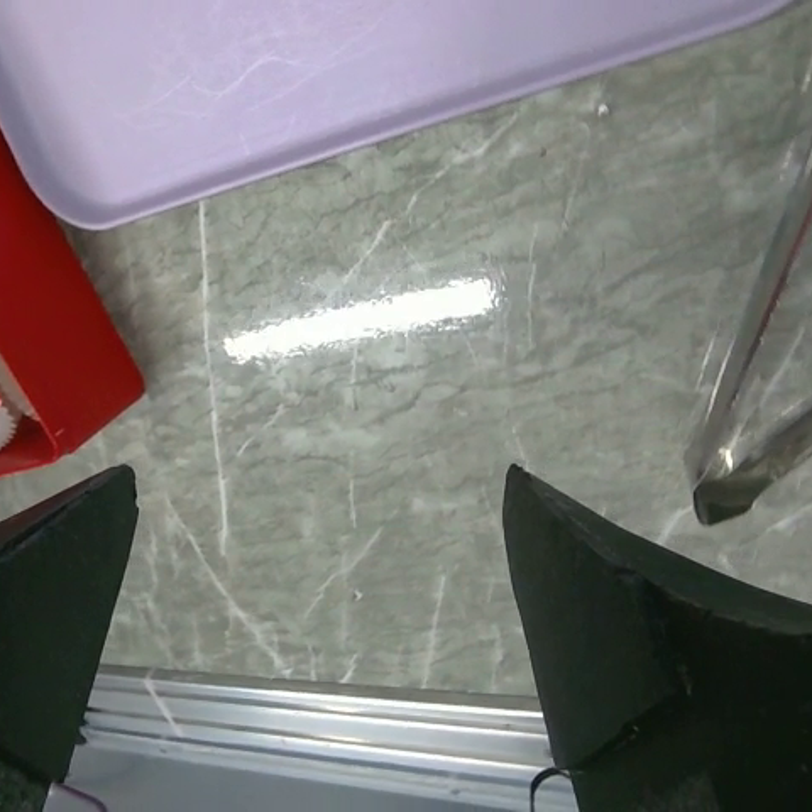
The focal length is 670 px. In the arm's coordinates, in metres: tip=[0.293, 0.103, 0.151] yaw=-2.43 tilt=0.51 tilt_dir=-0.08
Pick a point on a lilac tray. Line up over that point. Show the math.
Lilac tray: pixel (136, 109)
Where the gripper would land: (459, 285)
Offset right in the image ≈ -0.138 m
Offset up in the image ≈ 0.061 m
Image right, in the arm's axes = (cos(yaw), sin(yaw)) = (cos(-2.43), sin(-2.43)) = (-0.757, -0.653)
Image up, in the arm's axes = (-sin(yaw), cos(yaw)) = (0.653, -0.757)
Move = offset right · image right + offset up · image up = -0.138 · (-0.757, -0.653) + 0.061 · (0.653, -0.757) = (0.144, 0.044) m
Goal = tip + move = (0.293, 0.103) + (0.144, 0.044) = (0.437, 0.147) m
Distance to move = √(0.144² + 0.044²) = 0.151 m
Already lined up (within 0.02 m)? 0.151 ≥ 0.02, so no
